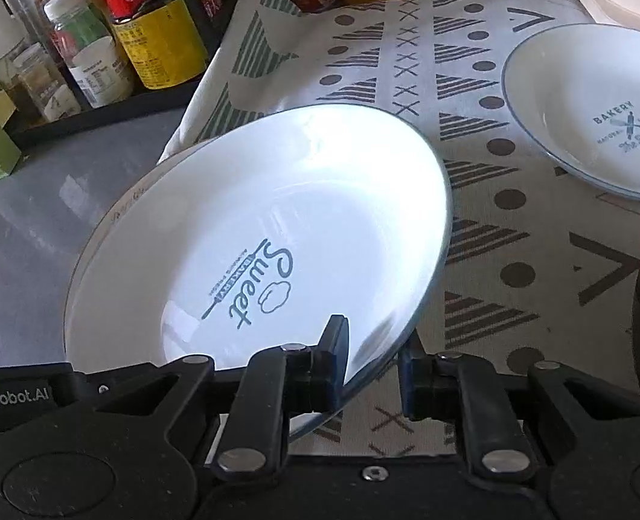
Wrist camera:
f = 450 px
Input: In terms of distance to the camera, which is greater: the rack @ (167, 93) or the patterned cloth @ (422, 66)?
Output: The rack is more distant.
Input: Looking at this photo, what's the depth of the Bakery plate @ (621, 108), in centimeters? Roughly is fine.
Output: Depth: 24 cm.
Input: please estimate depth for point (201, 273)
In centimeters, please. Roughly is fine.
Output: It's roughly 22 cm from the lens.
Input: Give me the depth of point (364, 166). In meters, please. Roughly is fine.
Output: It's about 0.20 m away.
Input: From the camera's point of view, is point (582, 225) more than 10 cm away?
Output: yes
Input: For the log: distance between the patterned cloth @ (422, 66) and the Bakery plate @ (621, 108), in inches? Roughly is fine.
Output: Roughly 6 in.
